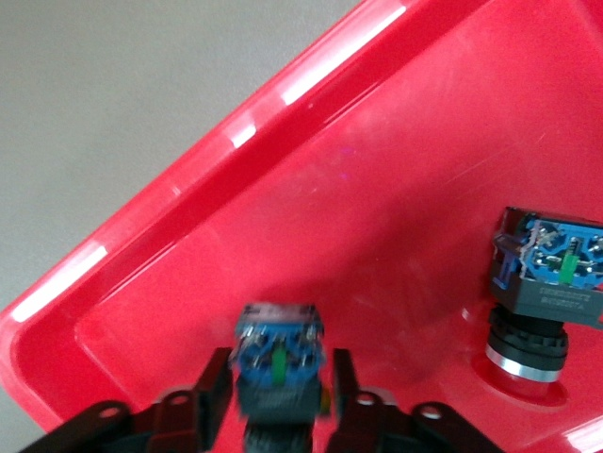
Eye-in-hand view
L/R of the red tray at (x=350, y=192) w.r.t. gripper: Right
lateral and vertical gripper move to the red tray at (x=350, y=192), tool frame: 0.031 meters right, 0.079 meters up
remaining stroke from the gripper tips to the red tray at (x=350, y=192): 0.009 meters
